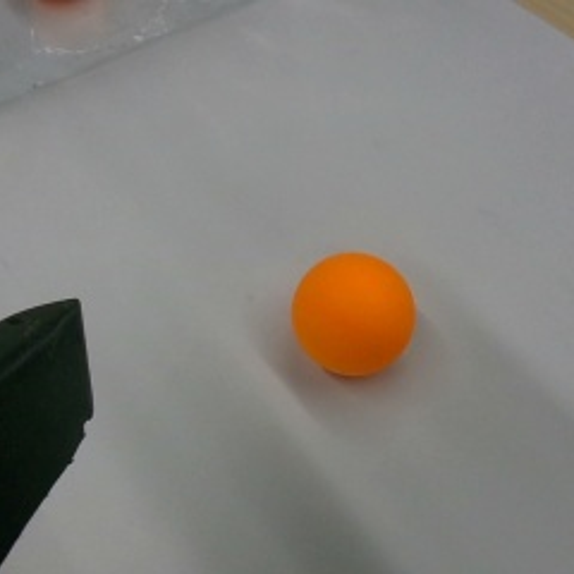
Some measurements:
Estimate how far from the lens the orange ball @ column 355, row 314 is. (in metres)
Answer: approximately 0.154m
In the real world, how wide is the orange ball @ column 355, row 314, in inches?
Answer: approximately 1.5in
